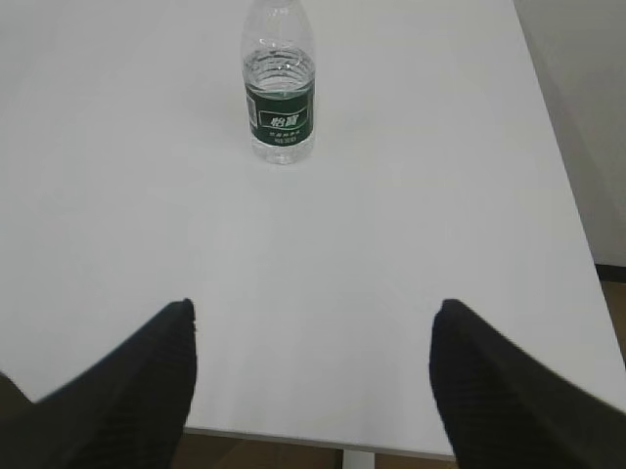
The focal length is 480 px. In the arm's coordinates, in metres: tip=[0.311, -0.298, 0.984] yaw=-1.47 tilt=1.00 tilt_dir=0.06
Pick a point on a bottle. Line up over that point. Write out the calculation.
Bottle: pixel (277, 43)
Spot straight below the gripper: (286, 447)
Gap right in the picture ≈ -0.012 m
Gap up in the picture ≈ 0.273 m
Picture right, in the arm's axes = (cos(yaw), sin(yaw)) = (cos(-1.47), sin(-1.47)) = (0.101, -0.995)
Picture up, in the arm's axes = (-sin(yaw), cos(yaw)) = (0.995, 0.101)
Move = gap right · picture right + gap up · picture up = -0.012 · (0.101, -0.995) + 0.273 · (0.995, 0.101) = (0.270, 0.040) m
New position = tip + move = (0.311, -0.298) + (0.270, 0.040) = (0.581, -0.258) m
Length of the move = √(0.270² + 0.040²) = 0.273 m
Lined up before the move (within 0.02 m)? 0.273 ≥ 0.02, so no
